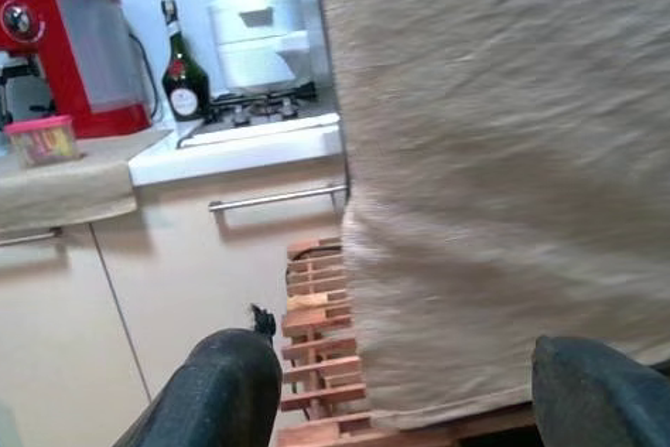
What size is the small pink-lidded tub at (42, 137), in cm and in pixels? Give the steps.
Actual span ≈ 6.6 cm
Edge pixels: (39, 119), (48, 163)
Apparent span = sqrt((48 - 39)^2 + (163 - 119)^2) = 45 px
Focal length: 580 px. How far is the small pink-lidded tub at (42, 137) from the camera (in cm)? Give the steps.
Depth = focal length * actual span / apparent span = 580 * 6.6 / 45 = 85.1 cm
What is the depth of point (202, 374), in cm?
7.6
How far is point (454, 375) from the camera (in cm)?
45.3
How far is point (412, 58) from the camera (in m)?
0.35
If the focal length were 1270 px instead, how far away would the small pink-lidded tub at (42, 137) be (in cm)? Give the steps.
Depth = focal length * actual span / apparent span = 1270 * 6.6 / 45 = 186.3 cm
